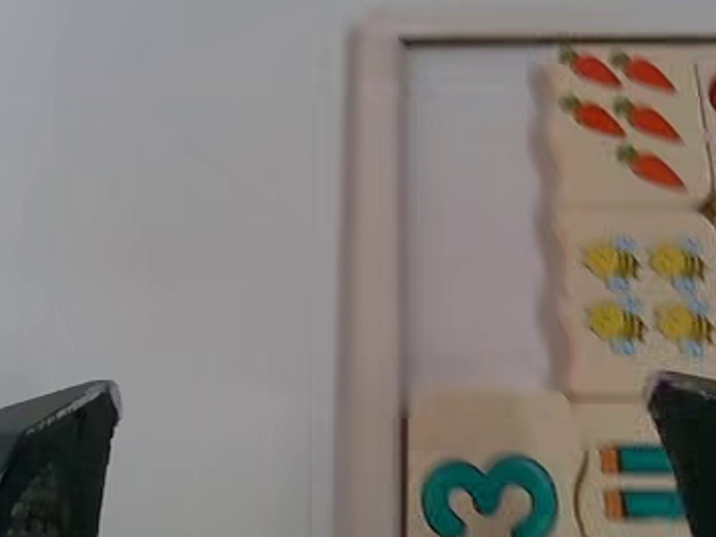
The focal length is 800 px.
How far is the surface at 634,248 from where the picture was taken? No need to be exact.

Estimated at 14cm.

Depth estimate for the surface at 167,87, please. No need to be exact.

16cm from the camera.

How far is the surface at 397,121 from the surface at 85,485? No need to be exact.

That's roughly 10cm.

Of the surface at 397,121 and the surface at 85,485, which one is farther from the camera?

Probably the surface at 397,121.

